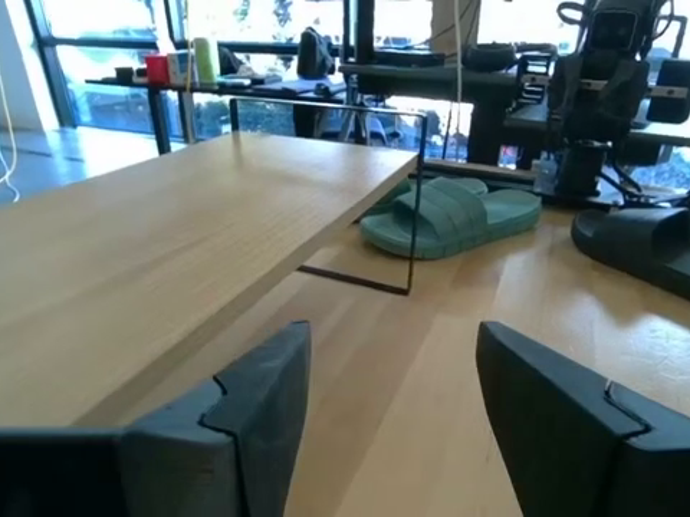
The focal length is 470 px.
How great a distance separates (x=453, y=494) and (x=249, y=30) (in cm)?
347.6

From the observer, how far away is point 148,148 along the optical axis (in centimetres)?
376.7

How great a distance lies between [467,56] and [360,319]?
0.850 meters

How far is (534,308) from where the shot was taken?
0.461 metres

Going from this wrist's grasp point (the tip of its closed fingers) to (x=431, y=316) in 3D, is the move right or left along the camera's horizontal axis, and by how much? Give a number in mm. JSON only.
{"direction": "right", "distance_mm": 72}

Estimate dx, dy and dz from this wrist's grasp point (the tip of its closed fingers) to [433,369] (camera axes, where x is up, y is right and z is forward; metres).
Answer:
(-0.071, 0.060, 0.270)

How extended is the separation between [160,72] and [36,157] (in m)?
1.754

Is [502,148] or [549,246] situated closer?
[549,246]

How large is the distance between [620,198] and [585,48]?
0.862 feet

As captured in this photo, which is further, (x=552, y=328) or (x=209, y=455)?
(x=552, y=328)

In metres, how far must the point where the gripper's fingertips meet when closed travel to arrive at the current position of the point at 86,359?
0.118

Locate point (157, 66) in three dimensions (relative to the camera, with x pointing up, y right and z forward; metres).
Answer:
(1.017, -0.994, 2.484)

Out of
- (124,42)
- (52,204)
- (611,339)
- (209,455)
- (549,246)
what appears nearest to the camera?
(209,455)

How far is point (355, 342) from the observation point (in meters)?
0.411

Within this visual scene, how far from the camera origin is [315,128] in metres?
3.016

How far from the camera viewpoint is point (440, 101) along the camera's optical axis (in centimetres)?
110.8

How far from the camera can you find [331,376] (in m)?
0.372

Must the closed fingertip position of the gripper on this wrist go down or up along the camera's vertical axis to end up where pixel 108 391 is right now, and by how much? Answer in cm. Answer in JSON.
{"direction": "down", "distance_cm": 2.3}

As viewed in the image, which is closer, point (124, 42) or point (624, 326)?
point (624, 326)

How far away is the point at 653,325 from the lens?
434mm

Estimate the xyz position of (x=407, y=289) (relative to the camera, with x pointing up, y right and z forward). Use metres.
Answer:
(-0.033, 0.066, 0.488)

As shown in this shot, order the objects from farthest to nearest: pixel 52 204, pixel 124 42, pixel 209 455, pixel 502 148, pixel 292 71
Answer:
1. pixel 124 42
2. pixel 292 71
3. pixel 502 148
4. pixel 52 204
5. pixel 209 455

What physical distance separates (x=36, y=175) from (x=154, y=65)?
137.4cm

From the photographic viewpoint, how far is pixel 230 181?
345 mm

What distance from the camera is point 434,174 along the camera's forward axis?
2.693 ft

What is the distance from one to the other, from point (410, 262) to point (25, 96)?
4.641 m

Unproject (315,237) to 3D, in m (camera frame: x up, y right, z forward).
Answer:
(0.012, -0.017, 0.265)
